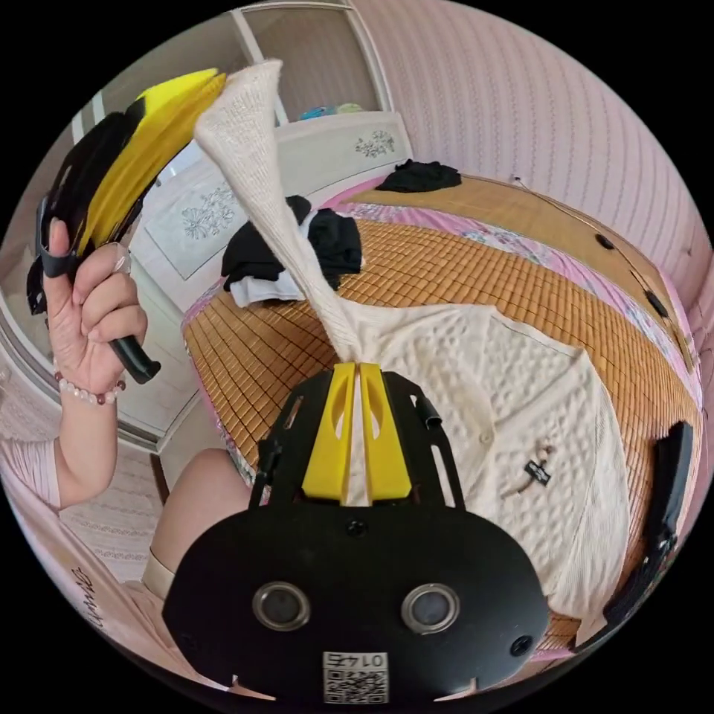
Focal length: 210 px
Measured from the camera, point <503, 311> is 415mm away.
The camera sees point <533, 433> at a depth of 272mm.
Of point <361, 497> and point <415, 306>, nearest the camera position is point <361, 497>.
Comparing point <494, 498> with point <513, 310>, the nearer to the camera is point <494, 498>.
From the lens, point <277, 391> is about 434mm away.
